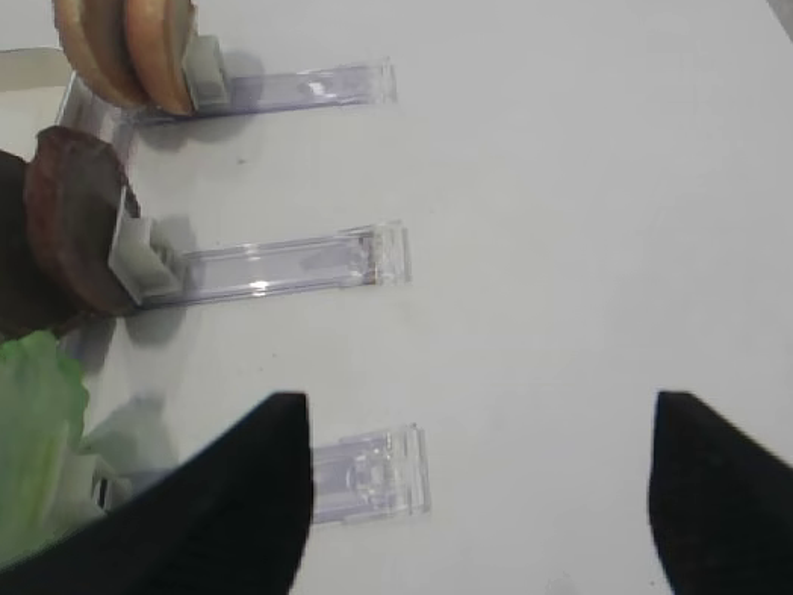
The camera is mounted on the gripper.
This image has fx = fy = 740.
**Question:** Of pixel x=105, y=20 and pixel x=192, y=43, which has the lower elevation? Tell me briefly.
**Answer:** Pixel x=192, y=43 is lower.

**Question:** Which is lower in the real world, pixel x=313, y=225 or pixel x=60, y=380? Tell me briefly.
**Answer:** It's pixel x=313, y=225.

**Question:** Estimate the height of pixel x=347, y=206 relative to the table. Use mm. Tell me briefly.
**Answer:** Its height is 0 millimeters.

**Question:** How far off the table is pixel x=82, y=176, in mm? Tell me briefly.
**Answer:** Its height is 78 millimeters.

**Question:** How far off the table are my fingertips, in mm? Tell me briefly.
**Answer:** The tips are 203 millimeters up.

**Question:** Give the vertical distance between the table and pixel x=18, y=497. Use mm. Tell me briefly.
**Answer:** It's 74 millimeters up.

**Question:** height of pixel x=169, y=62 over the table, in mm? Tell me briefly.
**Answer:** Its height is 53 millimeters.

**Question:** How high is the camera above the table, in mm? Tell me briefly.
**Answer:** It's 317 millimeters up.

